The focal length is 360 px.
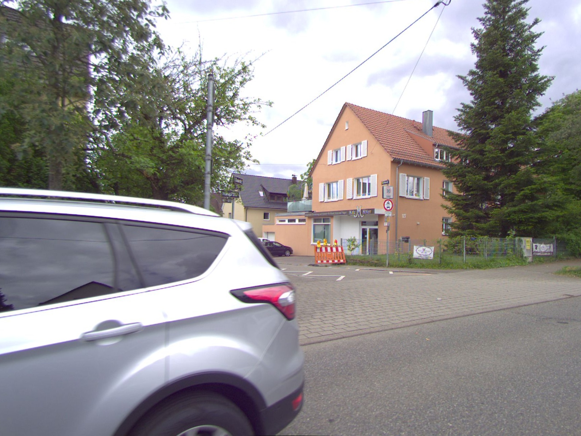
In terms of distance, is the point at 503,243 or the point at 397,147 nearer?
the point at 503,243

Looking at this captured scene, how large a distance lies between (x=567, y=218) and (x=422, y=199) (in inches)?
362

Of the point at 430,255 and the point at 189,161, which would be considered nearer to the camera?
the point at 189,161

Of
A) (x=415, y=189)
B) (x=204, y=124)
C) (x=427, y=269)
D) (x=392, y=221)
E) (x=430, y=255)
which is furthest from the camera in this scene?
(x=415, y=189)

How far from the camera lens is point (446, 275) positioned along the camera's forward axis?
38.5 feet

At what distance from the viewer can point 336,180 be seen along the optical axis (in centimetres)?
3033

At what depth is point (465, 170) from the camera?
1971 cm

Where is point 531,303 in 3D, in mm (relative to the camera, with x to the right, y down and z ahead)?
(5229, 1790, 7698)

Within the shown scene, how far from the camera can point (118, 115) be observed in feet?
14.4

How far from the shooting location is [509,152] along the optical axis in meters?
19.5

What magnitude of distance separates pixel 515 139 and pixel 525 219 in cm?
402

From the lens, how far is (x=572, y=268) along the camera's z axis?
12.7 metres

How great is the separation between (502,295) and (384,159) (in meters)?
18.6

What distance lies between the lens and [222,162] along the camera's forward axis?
410 inches

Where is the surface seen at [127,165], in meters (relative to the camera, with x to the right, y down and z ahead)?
(-3.90, -1.21, 8.58)

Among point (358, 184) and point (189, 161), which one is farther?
point (358, 184)

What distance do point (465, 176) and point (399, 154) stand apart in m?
5.92

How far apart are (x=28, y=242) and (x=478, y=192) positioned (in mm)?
22278

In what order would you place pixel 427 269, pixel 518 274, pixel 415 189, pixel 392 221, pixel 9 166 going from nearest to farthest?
pixel 9 166, pixel 518 274, pixel 427 269, pixel 392 221, pixel 415 189

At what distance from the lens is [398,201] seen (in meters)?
26.1

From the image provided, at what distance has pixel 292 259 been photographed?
91.0 inches

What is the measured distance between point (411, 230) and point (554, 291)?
59.3ft

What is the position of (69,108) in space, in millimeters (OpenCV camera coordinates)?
(-2778, -1327, 4537)
